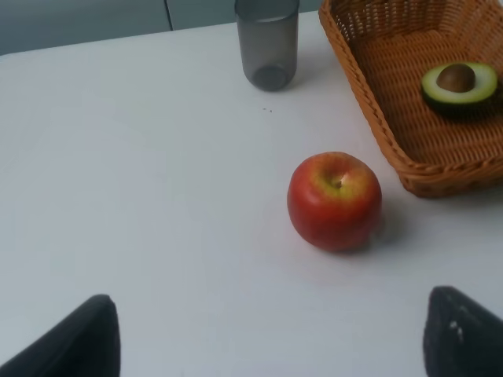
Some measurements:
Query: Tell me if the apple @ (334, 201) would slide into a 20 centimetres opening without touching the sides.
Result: Yes
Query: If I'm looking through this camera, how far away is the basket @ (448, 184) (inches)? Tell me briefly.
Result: From where the picture was taken, the basket @ (448, 184) is about 16.6 inches away.
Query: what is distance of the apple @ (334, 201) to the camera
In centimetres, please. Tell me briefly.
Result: The apple @ (334, 201) has a depth from the camera of 39.0 centimetres.
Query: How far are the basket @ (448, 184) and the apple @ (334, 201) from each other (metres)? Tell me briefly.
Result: A straight line from the basket @ (448, 184) to the apple @ (334, 201) would be 0.110 metres long.
